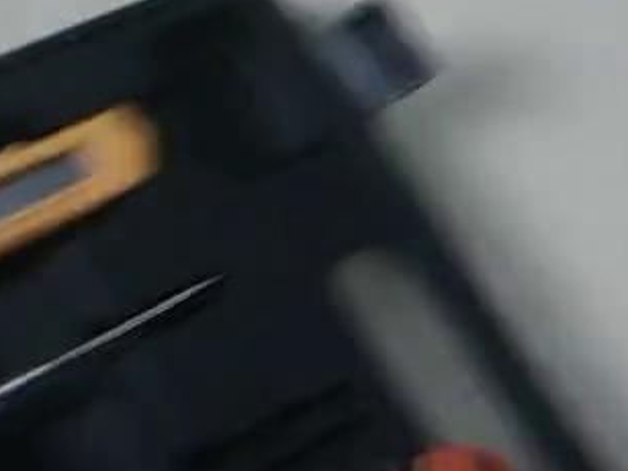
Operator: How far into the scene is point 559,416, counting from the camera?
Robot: The camera is separated from point 559,416 by 26.7 cm.
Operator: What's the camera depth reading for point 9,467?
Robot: The camera is separated from point 9,467 by 25.7 cm.
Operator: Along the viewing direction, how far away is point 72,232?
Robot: Point 72,232 appears at a camera distance of 27.6 cm.
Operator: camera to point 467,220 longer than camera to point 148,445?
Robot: yes
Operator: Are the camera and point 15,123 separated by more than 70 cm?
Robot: no
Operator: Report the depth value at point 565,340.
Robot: Point 565,340 lies at roughly 29.7 cm from the camera.
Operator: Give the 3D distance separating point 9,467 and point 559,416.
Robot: The Euclidean distance from point 9,467 to point 559,416 measures 14.1 cm.
